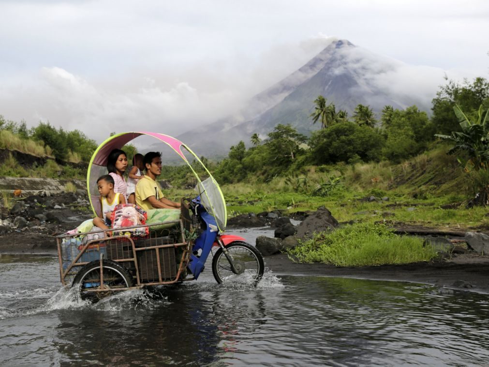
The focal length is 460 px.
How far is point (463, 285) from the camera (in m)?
7.598
